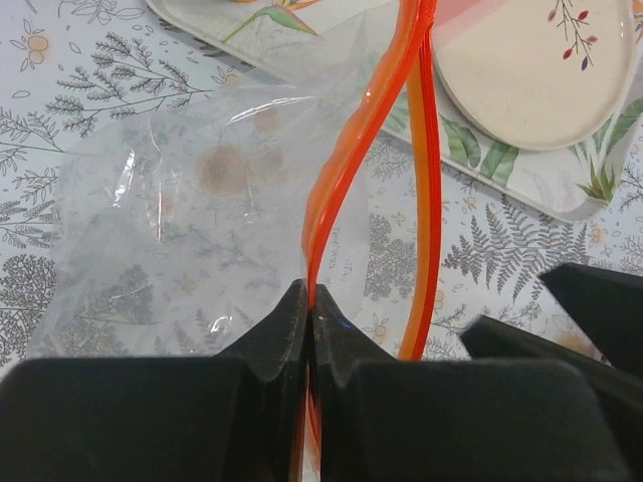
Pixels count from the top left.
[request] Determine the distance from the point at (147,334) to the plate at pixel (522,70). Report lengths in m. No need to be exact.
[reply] 0.38 m.
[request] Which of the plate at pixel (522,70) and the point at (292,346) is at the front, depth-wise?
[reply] The point at (292,346).
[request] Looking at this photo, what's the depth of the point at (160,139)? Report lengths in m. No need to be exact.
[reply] 0.30 m.
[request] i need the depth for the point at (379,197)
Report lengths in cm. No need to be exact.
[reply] 34 cm.
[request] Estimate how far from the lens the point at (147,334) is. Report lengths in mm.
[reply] 302 mm.
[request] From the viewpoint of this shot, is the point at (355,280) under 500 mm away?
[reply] Yes.
